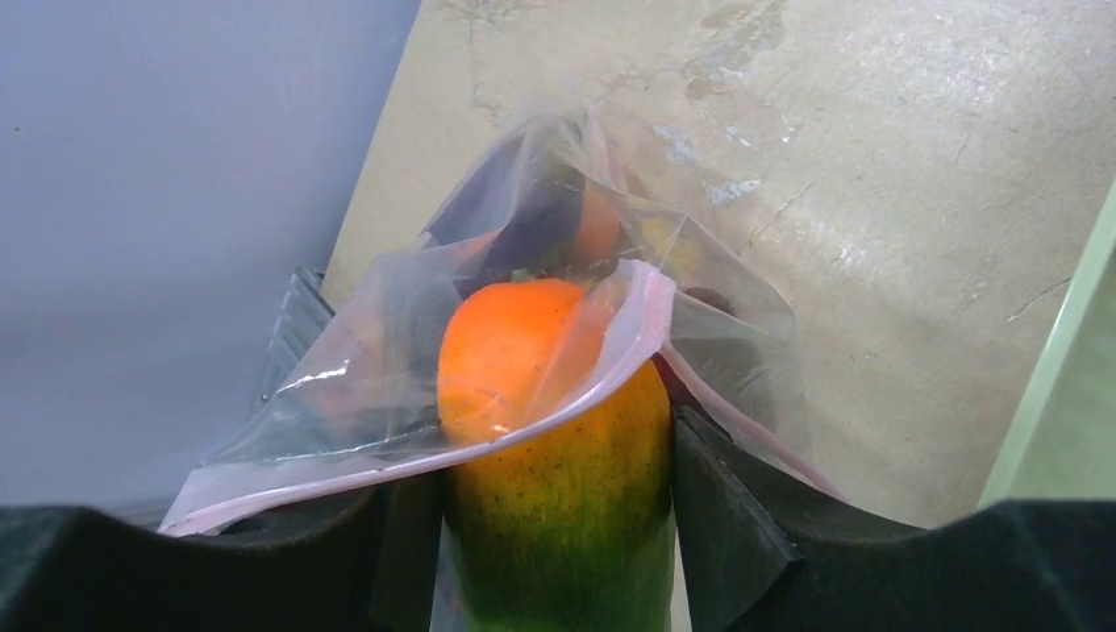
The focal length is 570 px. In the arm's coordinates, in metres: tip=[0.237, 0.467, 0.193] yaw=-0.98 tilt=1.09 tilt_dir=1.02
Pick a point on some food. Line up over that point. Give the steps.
Food: pixel (559, 520)
Spot straight below the gripper: (779, 410)
Gap right in the picture: about 0.021 m (measured parallel to the ground, though from here the point appears left of the landing spot)
Gap up in the picture: about -0.017 m
Picture right, in the arm's axes = (cos(yaw), sin(yaw)) = (cos(-0.98), sin(-0.98)) = (0.557, -0.830)
Picture up, in the arm's axes = (-sin(yaw), cos(yaw)) = (0.830, 0.557)
Move = gap right * picture right + gap up * picture up = 0.021 * (0.557, -0.830) + (-0.017) * (0.830, 0.557) = (-0.002, -0.027) m
Goal = tip + move = (0.237, 0.467) + (-0.002, -0.027) = (0.235, 0.440) m
Length of the move = sqrt((-0.002)^2 + (-0.027)^2) = 0.027 m
Lined up already (within 0.02 m)? 0.027 >= 0.02, so no
